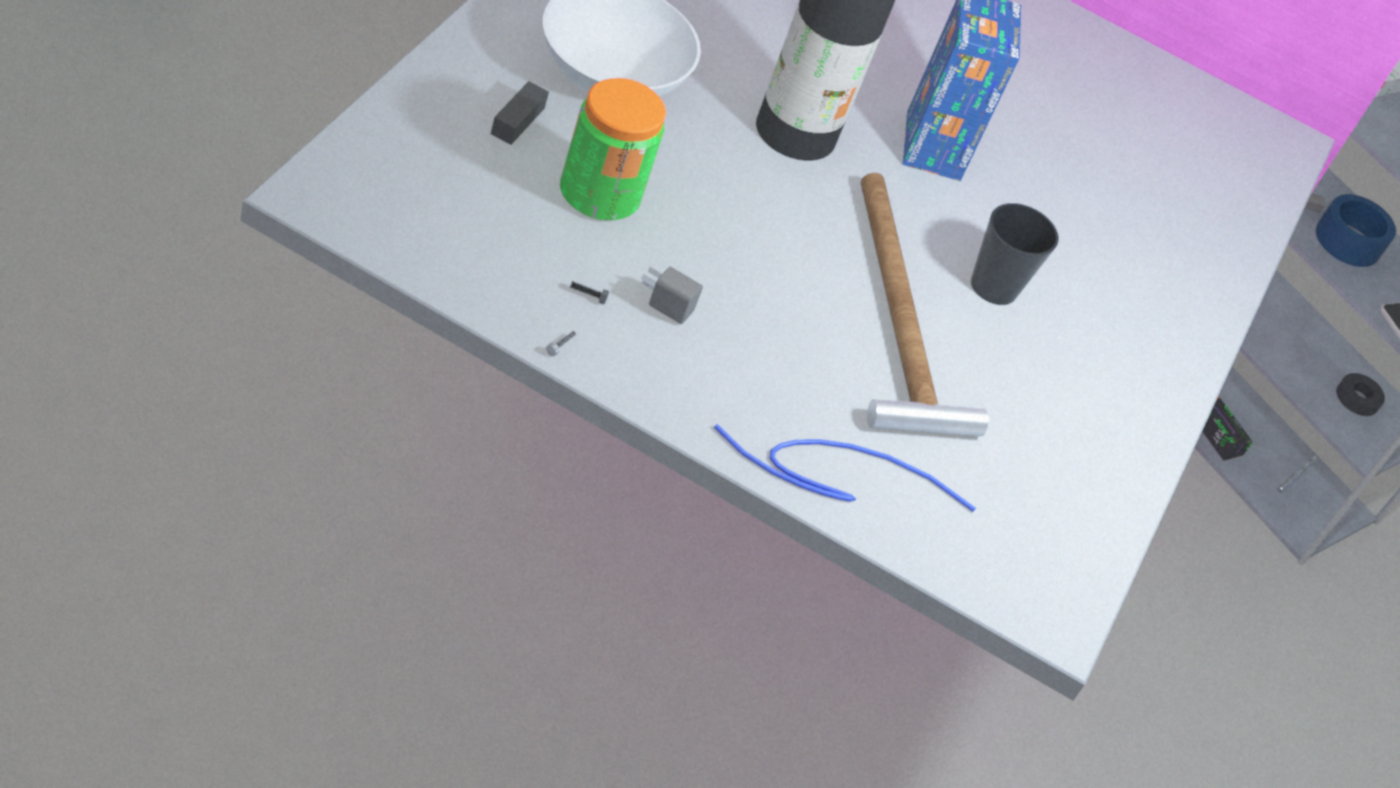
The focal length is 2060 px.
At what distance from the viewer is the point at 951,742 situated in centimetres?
279.7

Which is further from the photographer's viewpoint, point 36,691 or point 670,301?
point 36,691

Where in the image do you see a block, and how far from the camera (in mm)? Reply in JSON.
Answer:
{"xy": [519, 113], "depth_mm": 2023}

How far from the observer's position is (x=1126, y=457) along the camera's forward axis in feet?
6.431

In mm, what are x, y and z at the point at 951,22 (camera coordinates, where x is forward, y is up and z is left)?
(2095, 378, -256)

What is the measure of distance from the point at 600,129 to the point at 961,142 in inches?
16.64

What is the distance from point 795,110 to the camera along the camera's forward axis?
2.076m

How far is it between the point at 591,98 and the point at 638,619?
3.465 ft

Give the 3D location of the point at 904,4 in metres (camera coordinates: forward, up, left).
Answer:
(2.344, 0.443, -0.233)

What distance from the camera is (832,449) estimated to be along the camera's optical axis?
1870 mm

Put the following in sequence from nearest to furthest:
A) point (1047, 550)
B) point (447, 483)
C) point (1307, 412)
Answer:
point (1047, 550), point (447, 483), point (1307, 412)

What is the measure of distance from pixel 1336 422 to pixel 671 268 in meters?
1.542

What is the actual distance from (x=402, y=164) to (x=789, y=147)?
1.322 ft

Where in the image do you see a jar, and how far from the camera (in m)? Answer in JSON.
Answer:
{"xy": [613, 149], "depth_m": 1.912}

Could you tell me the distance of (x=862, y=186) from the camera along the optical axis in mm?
2098

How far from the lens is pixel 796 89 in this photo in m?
2.060

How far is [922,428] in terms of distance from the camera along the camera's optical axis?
6.226 feet

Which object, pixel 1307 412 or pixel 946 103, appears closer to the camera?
pixel 946 103

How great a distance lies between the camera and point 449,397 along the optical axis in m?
2.966
